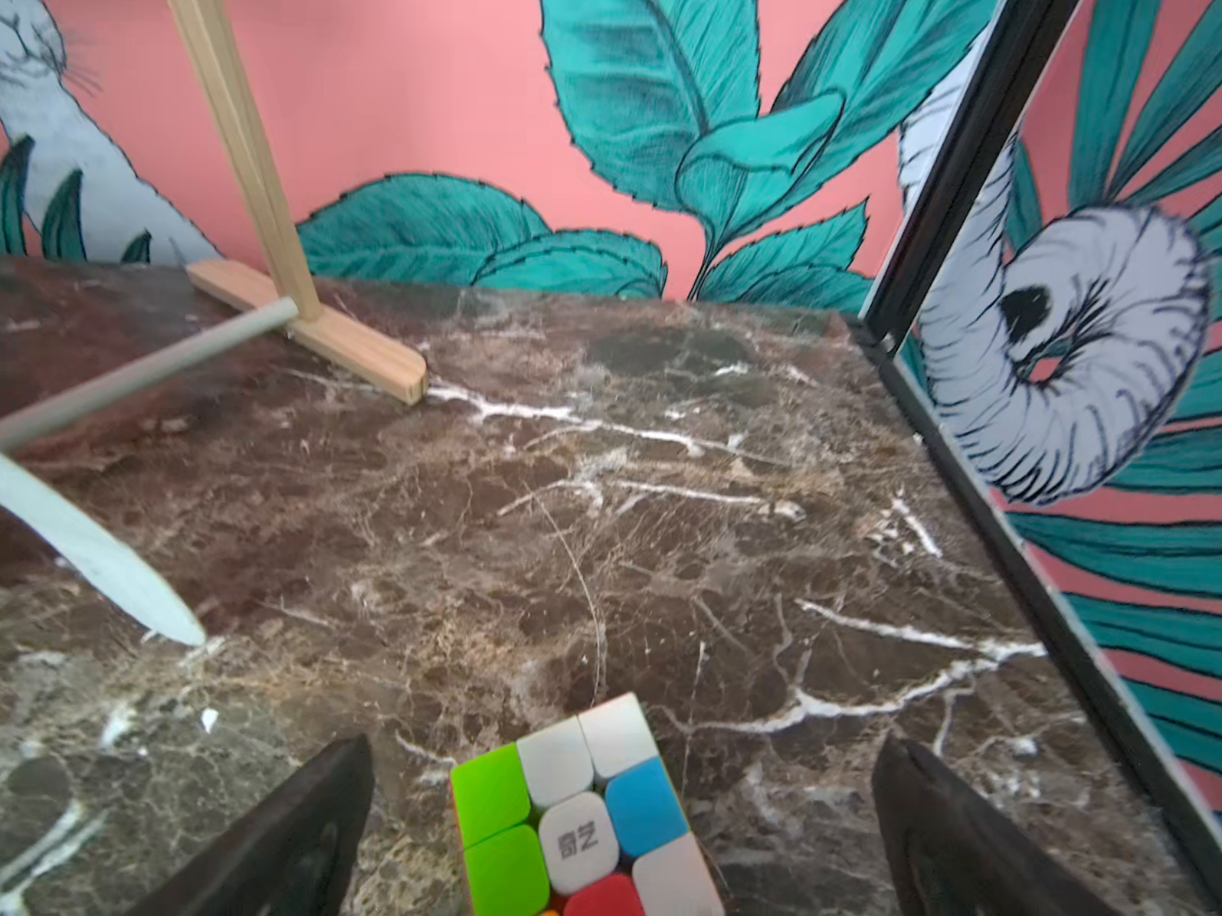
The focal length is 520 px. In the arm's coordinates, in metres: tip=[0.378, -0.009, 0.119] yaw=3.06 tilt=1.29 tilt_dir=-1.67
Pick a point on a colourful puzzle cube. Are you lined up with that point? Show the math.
Colourful puzzle cube: pixel (581, 825)
Spot straight below the gripper: (602, 846)
Error right in the image ≈ -0.006 m
Error up in the image ≈ 0.004 m
Image right, in the arm's axes = (cos(yaw), sin(yaw)) = (cos(3.06), sin(3.06)) = (-0.997, 0.082)
Image up, in the arm's axes = (-sin(yaw), cos(yaw)) = (-0.082, -0.997)
Move = error right × image right + error up × image up = -0.006 × (-0.997, 0.082) + 0.004 × (-0.082, -0.997) = (0.006, -0.004) m
Target = tip + move = (0.378, -0.009) + (0.006, -0.004) = (0.384, -0.013) m
Length of the move = √(0.006² + (-0.004)²) = 0.007 m
Lined up (within 0.02 m)? 0.007 < 0.02, so yes
